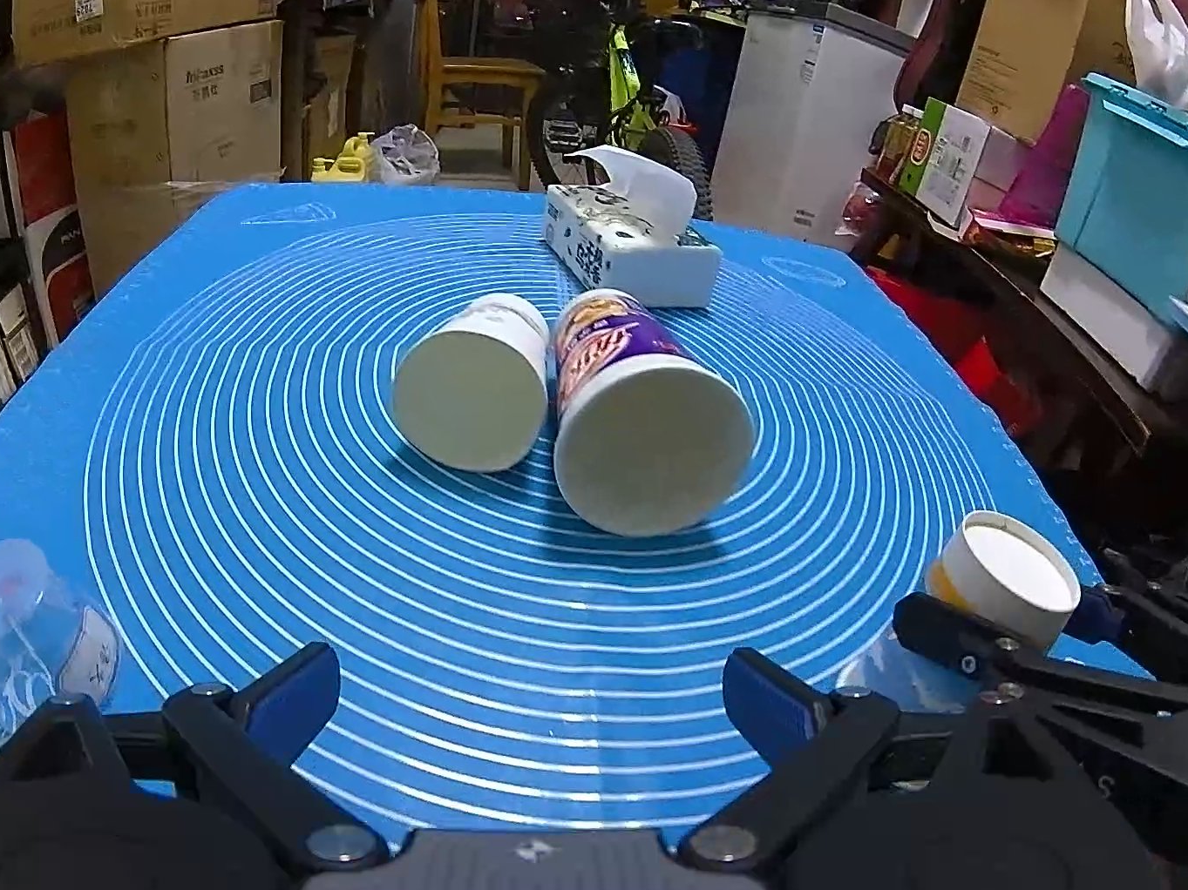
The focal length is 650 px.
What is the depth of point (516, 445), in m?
0.28
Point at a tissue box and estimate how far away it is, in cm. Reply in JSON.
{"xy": [634, 249], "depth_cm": 40.7}
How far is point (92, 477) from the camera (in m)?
0.26
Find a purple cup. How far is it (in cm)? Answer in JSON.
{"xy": [641, 415], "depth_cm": 24.4}
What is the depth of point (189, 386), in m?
0.32
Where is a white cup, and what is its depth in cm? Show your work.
Pixel: (475, 393)
Endpoints: (394, 380), (545, 384)
Apparent span = sqrt((545 - 394)^2 + (384 - 380)^2) = 151 px
Actual span: about 6.6 cm
Depth = focal length * actual span / apparent span = 650 * 6.6 / 151 = 28.4 cm
